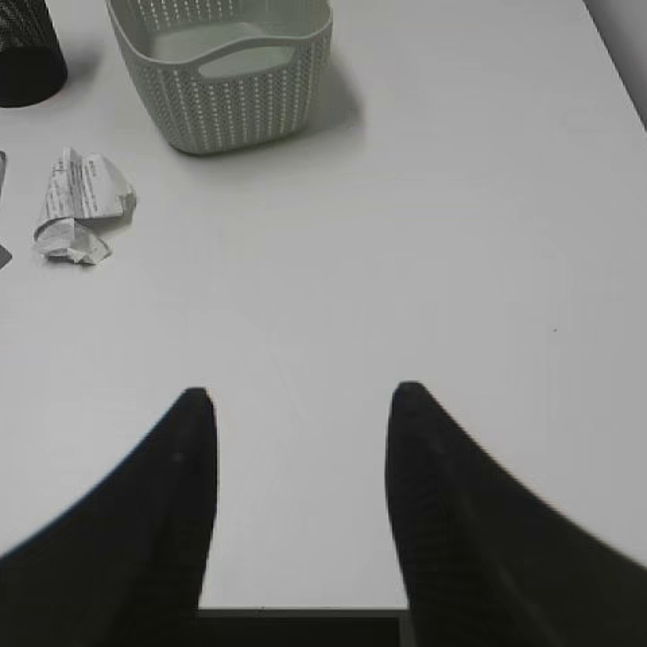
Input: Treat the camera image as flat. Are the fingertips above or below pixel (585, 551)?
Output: In the camera image, the fingertips are above pixel (585, 551).
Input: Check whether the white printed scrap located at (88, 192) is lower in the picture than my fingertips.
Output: No.
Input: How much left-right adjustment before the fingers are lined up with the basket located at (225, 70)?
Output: 50 millimetres to the left, more or less.
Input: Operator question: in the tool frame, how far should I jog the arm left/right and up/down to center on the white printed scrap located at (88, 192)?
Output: Go 140 millimetres to the left and 47 millimetres down.
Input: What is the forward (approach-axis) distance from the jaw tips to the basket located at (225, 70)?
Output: 410 millimetres in the pointing direction.
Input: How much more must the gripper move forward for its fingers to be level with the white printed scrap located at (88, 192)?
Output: Around 342 millimetres forward.
